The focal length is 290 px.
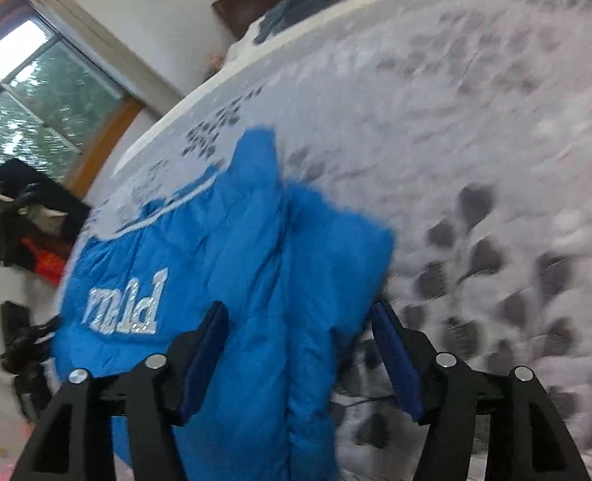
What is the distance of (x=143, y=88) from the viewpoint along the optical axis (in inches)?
69.46

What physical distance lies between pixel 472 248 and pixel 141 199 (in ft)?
1.809

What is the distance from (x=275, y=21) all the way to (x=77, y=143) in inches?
67.79

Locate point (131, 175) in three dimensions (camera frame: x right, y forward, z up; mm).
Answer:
(-449, 670, 174)

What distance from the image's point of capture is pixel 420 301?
0.139 metres

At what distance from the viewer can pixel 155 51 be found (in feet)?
6.223

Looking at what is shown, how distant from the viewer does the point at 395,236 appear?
0.165 meters

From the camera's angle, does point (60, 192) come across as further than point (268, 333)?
Yes

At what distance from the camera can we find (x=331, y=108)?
268mm

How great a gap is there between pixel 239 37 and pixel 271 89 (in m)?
2.632

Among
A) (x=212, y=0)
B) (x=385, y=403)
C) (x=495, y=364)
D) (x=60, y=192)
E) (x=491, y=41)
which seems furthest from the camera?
(x=212, y=0)

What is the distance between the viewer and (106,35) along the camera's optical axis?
1.401 m

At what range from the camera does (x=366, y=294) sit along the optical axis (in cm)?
13.1

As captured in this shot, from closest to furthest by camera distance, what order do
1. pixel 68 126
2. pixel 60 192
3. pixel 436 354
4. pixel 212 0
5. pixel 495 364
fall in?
pixel 436 354 < pixel 495 364 < pixel 60 192 < pixel 68 126 < pixel 212 0

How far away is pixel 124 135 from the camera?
1747 mm

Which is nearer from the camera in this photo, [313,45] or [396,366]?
[396,366]

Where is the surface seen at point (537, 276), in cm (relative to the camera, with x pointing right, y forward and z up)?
(12.1, 10.5, -2.0)

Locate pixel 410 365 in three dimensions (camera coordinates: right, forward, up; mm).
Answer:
(34, 75, -38)

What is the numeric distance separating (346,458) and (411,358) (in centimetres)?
9.2

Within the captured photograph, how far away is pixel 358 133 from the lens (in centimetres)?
22.6

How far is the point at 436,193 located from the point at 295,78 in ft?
0.965

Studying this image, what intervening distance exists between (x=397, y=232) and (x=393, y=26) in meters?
0.320
